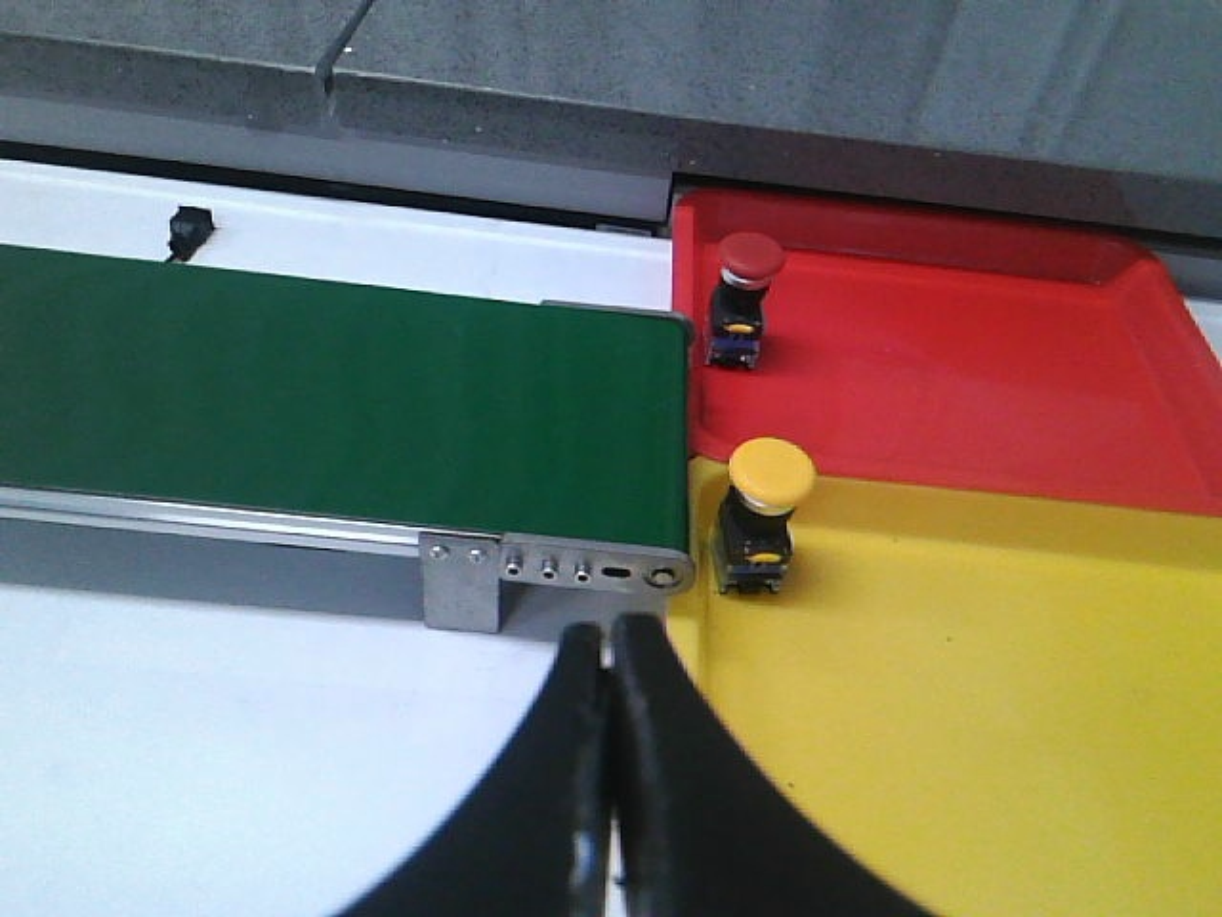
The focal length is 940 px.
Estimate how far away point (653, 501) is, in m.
0.40
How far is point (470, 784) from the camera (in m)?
0.38
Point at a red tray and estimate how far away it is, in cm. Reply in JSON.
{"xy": [948, 348], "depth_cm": 59.2}
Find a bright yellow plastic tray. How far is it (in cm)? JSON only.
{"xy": [978, 679], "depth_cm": 43.1}
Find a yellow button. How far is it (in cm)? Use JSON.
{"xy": [770, 469], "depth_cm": 40.9}
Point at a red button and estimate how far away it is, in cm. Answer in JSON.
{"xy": [753, 256], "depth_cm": 51.7}
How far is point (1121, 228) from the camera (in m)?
0.63
